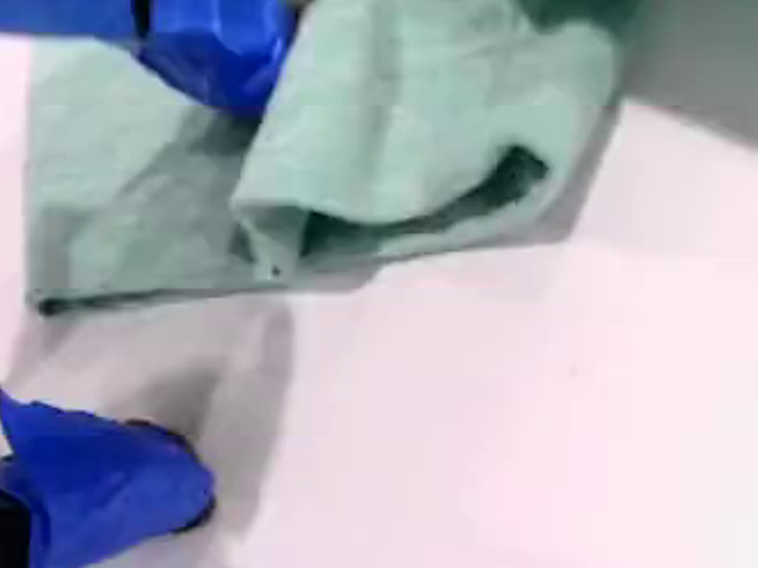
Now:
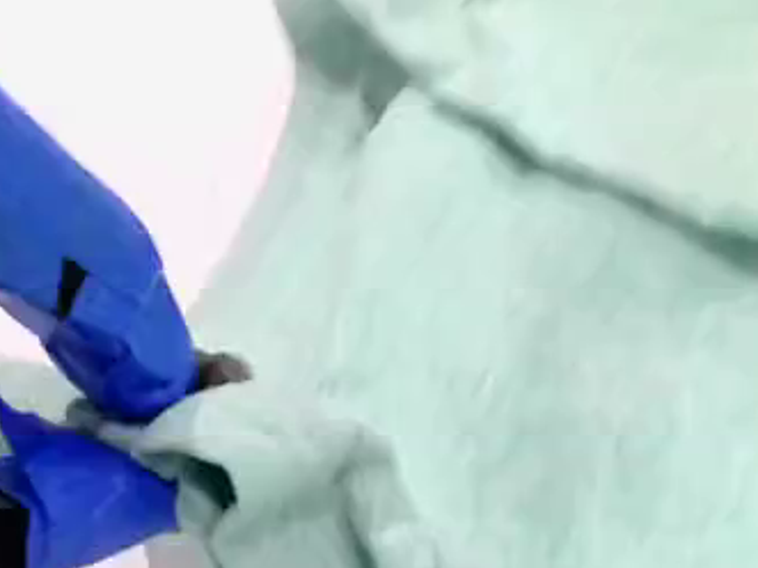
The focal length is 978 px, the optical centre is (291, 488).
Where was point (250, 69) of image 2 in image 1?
out of view
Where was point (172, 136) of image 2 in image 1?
out of view
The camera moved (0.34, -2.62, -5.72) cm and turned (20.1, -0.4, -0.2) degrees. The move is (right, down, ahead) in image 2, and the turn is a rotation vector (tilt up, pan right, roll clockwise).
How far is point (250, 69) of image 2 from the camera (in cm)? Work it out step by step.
Match in image 1: out of view, so can't triangulate
Depth ≈ 33.8 cm
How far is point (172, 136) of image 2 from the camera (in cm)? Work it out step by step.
Match in image 1: out of view, so can't triangulate
Depth ≈ 35.5 cm
